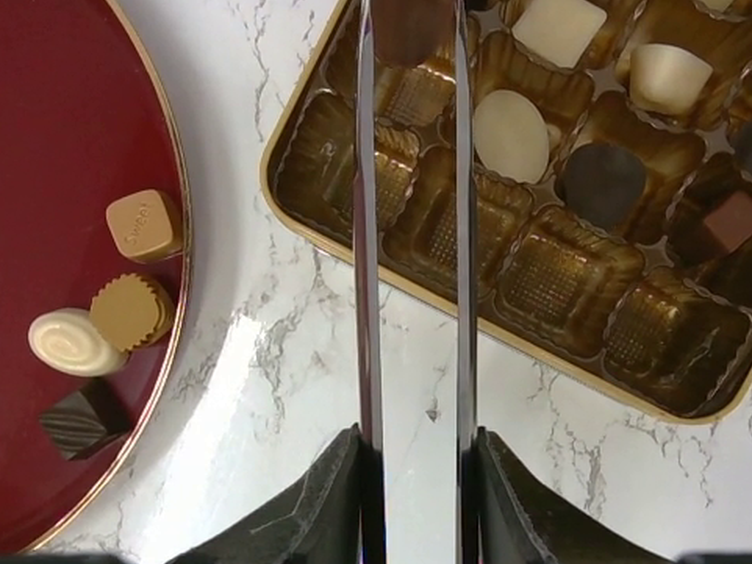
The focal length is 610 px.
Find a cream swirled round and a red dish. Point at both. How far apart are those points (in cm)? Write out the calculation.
Cream swirled round: pixel (66, 342), depth ≈ 24.6 cm
Red dish: pixel (52, 124), depth ≈ 25.4 cm
Difference across the image ≈ 9.3 cm
Depth difference = 25.4 − 24.6 = 0.8 cm
Distance = √(difference across the image² + depth difference²) = √(9.3² + 0.8²) = 9.3 cm
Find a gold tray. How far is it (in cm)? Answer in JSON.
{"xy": [668, 336], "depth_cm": 25.4}
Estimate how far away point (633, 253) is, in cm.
21.0
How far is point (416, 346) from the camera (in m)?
0.262
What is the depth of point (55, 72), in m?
0.253
